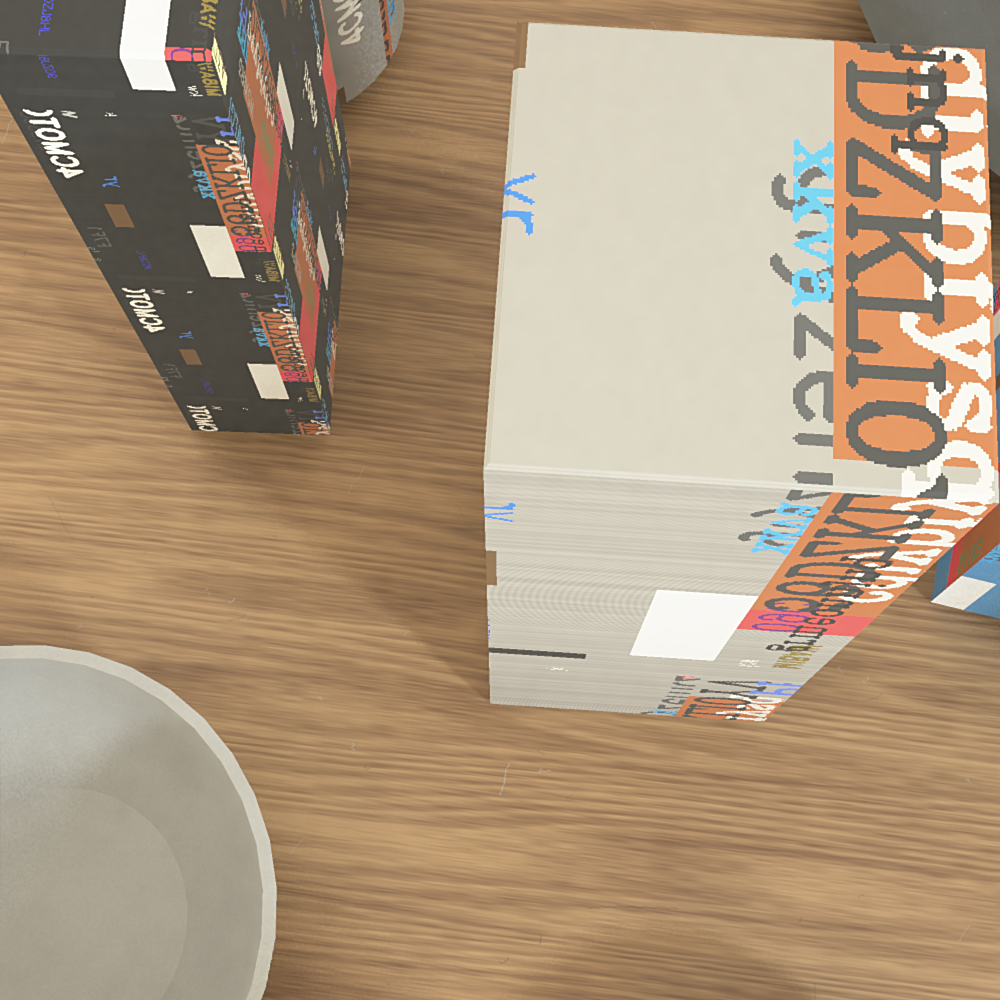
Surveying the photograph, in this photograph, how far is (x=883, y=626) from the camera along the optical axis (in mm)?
394

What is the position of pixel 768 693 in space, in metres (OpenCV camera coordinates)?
(0.062, 0.045, 0.348)

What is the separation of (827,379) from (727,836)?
0.198 meters

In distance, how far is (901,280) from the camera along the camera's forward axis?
0.213 meters

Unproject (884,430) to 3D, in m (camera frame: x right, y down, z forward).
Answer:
(0.053, -0.009, 0.206)

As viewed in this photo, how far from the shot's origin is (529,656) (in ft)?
1.067

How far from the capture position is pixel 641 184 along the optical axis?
217 mm

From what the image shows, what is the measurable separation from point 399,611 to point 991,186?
0.208m

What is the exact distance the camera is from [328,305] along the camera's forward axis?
396 millimetres

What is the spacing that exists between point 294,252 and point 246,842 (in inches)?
5.34

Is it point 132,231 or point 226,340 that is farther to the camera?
point 226,340

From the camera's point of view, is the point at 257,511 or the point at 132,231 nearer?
the point at 132,231

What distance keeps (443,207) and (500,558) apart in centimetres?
20.4

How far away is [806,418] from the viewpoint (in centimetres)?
20.7

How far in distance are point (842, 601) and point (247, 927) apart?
6.59 inches

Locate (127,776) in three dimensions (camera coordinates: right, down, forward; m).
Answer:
(-0.092, 0.068, 0.373)

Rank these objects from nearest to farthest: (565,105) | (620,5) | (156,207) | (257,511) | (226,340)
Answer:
(565,105), (156,207), (226,340), (257,511), (620,5)

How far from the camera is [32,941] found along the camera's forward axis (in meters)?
0.366

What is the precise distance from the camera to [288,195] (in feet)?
1.059

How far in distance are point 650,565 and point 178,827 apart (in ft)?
0.575

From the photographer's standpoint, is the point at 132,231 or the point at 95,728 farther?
the point at 95,728

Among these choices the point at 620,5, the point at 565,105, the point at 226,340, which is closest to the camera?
the point at 565,105

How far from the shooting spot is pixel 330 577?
15.66 inches
